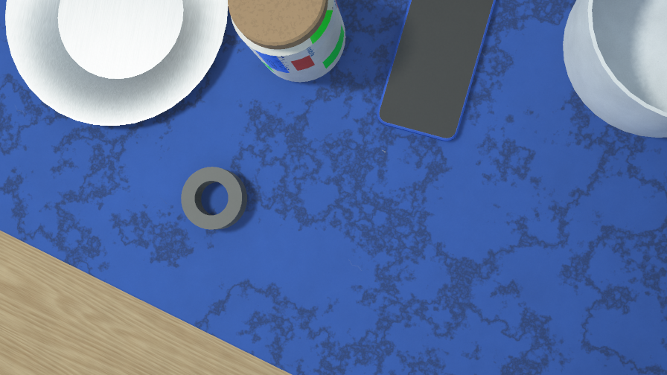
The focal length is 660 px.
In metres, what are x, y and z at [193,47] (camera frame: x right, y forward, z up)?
(-0.132, 0.622, 0.133)

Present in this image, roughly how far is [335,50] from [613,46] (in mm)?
247

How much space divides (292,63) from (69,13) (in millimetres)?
257

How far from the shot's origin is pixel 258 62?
2.051ft

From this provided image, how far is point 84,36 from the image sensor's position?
0.64 metres

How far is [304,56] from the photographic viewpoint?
1.757 feet

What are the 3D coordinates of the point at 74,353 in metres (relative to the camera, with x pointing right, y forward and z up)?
(-0.557, 1.413, -0.359)

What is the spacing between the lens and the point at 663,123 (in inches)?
20.11

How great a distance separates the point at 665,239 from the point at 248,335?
38.2 cm

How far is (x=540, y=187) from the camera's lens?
0.59 meters

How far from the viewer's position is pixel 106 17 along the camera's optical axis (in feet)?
2.11

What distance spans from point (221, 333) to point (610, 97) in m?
0.40

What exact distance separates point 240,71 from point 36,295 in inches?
40.92

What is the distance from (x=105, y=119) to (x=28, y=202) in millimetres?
116

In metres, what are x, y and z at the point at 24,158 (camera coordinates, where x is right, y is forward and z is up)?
(-0.305, 0.648, 0.029)

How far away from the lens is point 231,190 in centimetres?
60.1

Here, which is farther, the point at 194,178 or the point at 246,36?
the point at 194,178

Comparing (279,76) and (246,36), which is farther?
(279,76)

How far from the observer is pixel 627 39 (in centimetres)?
58.2

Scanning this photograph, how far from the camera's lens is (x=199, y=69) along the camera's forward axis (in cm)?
61.6
